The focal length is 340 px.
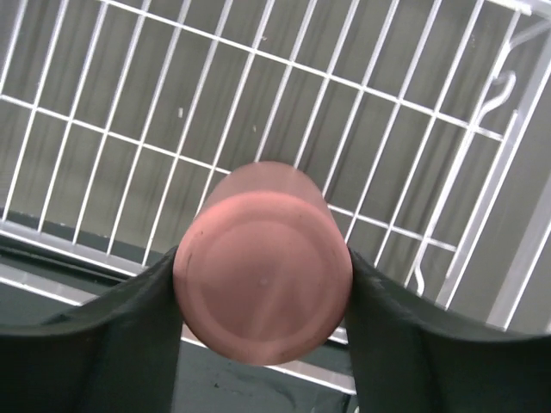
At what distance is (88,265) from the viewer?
281 mm

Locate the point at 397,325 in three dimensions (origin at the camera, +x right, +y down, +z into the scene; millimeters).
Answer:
(29, 28, 79)

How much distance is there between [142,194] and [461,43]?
0.944 feet

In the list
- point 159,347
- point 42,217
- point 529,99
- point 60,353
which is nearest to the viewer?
point 60,353

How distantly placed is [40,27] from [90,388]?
0.314 m

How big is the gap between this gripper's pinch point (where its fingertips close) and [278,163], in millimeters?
128

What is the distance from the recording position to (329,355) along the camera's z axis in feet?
0.958

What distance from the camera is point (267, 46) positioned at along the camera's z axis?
27.0cm

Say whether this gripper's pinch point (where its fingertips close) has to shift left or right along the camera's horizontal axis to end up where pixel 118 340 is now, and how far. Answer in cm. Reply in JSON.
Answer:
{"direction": "left", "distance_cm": 3.0}

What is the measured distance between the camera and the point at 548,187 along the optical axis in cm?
19.7

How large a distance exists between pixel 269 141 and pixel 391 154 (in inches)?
3.99

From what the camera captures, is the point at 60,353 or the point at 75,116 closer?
the point at 60,353

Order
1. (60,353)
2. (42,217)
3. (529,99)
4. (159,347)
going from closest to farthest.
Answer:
(60,353) < (159,347) < (529,99) < (42,217)

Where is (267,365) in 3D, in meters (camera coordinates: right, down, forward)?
(-0.003, 0.052, 0.112)

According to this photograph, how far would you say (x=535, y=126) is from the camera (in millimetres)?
276

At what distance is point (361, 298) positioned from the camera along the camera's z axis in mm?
110

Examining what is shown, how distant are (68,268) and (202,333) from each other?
0.750 feet

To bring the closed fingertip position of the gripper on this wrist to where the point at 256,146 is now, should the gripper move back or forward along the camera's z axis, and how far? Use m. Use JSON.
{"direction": "forward", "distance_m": 0.129}

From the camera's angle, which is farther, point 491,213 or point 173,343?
point 491,213

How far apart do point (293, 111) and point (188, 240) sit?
19.5 cm

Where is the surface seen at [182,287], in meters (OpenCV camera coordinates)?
(-0.030, 0.025, 0.108)

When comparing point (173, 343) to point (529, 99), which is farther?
point (529, 99)

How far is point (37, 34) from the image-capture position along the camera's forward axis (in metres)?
0.269

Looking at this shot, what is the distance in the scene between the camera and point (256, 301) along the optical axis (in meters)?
0.108

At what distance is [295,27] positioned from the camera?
269mm

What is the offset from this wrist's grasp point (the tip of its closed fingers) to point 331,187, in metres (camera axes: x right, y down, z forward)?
(0.051, -0.039, 0.132)

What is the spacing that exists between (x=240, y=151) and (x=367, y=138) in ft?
0.342
